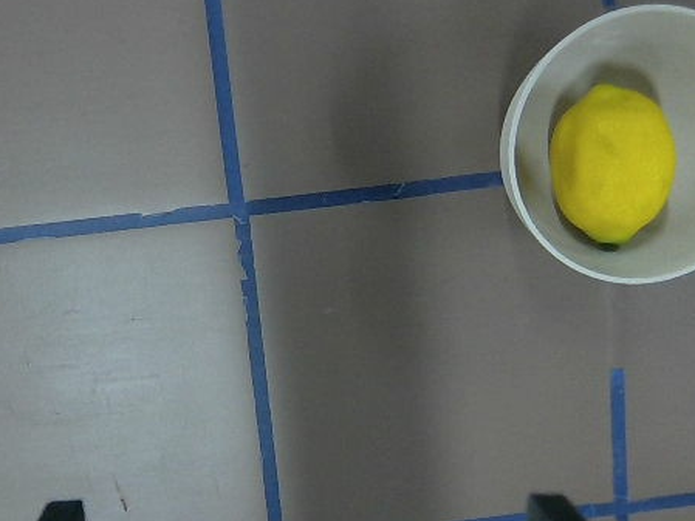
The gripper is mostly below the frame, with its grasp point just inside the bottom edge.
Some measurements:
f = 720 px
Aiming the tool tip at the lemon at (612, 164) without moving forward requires 0.191 m right and 0.080 m up.
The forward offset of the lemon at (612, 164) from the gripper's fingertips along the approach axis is 0.255 m.
